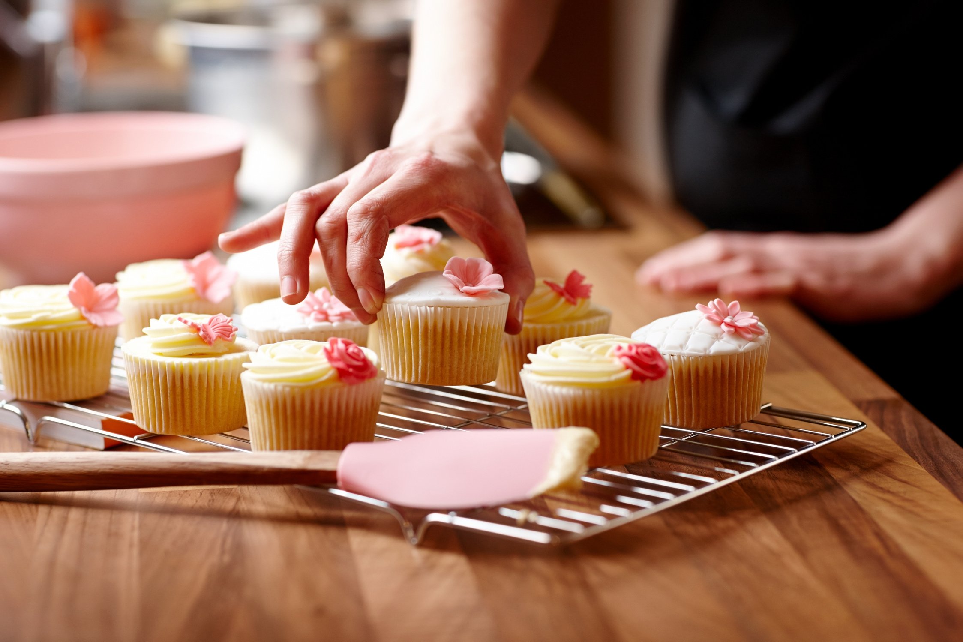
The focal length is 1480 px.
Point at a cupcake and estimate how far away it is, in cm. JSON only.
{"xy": [600, 394], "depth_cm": 69.9}
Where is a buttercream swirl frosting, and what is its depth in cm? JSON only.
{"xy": [298, 363], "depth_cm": 71.5}
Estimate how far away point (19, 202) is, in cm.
92.9
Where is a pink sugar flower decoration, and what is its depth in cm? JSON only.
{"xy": [732, 319], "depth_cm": 75.9}
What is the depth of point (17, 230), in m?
0.94
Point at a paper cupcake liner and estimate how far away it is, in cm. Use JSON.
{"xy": [604, 416], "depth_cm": 69.4}
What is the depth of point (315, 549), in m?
0.65
